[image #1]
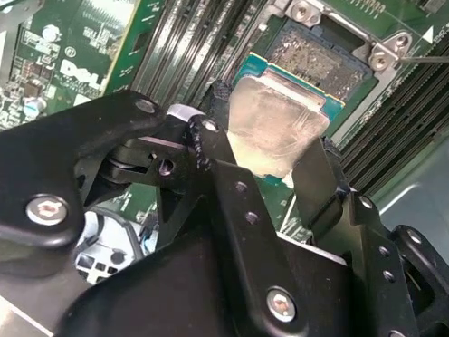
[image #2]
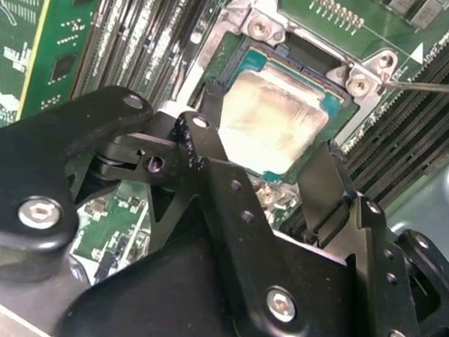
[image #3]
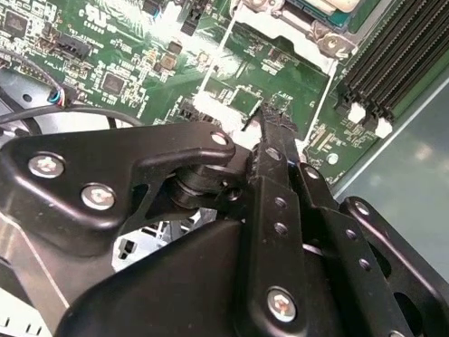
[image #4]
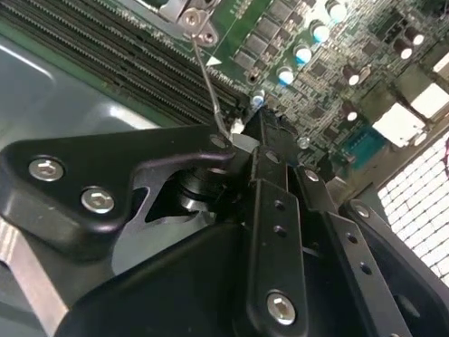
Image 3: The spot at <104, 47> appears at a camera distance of 20 cm.
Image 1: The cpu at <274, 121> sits 14 cm from the camera.
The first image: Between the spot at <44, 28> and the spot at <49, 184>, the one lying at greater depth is the spot at <44, 28>.
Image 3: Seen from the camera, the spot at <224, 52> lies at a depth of 20 cm.
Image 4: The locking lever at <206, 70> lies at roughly 19 cm from the camera.
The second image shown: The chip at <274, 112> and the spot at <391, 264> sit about 8 cm from each other.
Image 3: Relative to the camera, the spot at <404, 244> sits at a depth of 11 cm.
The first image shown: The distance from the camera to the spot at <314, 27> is 16 cm.
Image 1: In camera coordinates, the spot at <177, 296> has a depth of 6 cm.
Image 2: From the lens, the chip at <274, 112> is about 15 cm away.
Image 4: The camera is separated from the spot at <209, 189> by 11 cm.
